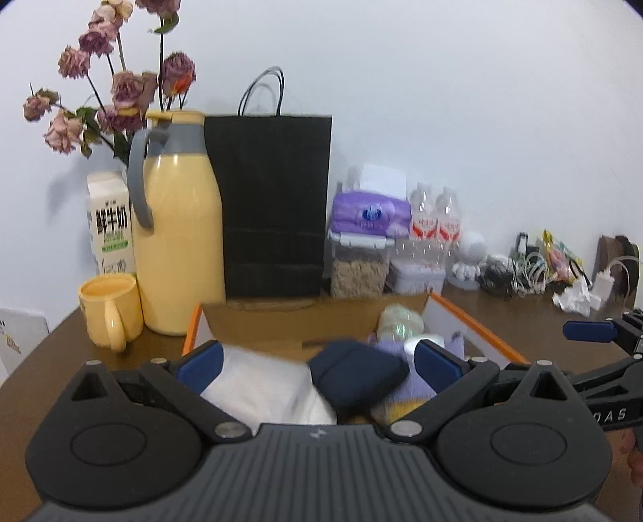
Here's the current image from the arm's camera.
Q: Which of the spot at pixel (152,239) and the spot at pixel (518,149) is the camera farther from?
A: the spot at pixel (518,149)
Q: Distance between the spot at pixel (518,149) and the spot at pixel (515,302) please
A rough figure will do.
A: approx. 404 mm
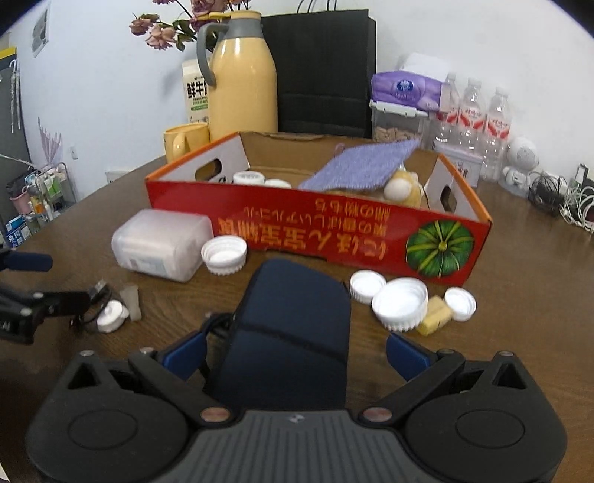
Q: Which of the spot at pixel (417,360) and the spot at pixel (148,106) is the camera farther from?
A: the spot at pixel (148,106)
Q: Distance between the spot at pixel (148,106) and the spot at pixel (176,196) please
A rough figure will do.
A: approx. 863 mm
